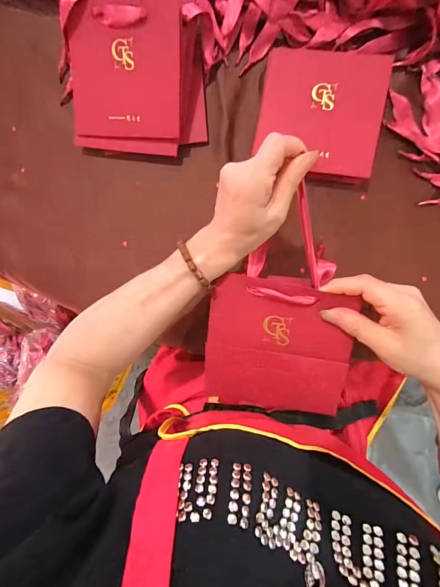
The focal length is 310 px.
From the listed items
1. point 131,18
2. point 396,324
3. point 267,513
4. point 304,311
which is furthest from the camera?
point 131,18

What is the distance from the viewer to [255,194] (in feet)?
0.779

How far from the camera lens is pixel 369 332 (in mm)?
260

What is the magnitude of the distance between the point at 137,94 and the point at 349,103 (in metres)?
0.255

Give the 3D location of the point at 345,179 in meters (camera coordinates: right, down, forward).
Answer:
(0.153, -0.139, 0.371)

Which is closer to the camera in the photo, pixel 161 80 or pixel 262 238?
pixel 262 238

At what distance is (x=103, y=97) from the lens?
0.376m

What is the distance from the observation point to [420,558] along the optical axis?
0.174 meters

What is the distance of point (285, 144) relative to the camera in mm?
230

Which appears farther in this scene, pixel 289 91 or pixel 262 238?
pixel 289 91

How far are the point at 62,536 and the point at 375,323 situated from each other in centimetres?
25.4

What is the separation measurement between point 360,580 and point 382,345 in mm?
154

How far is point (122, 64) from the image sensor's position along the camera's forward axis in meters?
0.359

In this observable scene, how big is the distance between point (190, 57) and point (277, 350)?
36.6cm

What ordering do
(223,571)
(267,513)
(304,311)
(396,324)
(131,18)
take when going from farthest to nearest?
(131,18) → (304,311) → (396,324) → (267,513) → (223,571)

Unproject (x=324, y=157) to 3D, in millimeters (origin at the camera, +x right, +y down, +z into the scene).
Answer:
(126, -163, 366)

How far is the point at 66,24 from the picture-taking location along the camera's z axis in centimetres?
34.6

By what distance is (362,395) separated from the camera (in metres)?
0.501

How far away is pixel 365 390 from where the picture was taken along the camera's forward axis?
0.504 meters

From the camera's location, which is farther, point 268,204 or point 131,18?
point 131,18

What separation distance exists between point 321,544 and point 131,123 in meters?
0.450

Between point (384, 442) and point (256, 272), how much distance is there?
2.887 feet

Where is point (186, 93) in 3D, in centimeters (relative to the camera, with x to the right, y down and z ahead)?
(-4.2, -24.8, 37.3)
